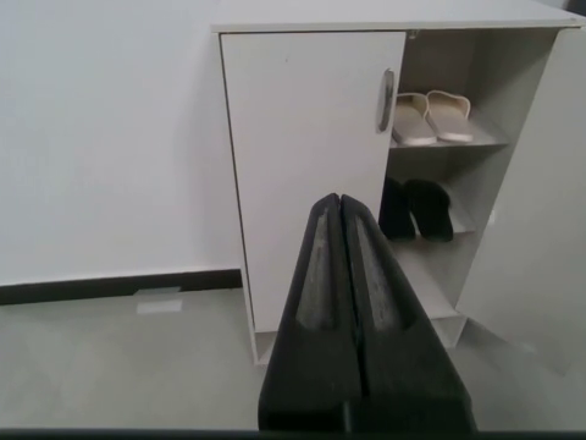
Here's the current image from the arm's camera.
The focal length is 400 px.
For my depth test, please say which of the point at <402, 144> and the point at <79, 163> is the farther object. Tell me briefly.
The point at <79, 163> sits farther back.

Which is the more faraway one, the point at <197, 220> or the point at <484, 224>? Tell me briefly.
The point at <197, 220> is the farther one.

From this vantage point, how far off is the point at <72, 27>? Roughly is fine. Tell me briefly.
Depth: 651 mm.

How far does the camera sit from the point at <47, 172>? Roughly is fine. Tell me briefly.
Close to 804 mm.

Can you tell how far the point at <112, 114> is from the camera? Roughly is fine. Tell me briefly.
Looks like 745 mm.

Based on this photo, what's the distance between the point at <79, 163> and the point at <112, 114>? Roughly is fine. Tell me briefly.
Somewhere around 133 mm.

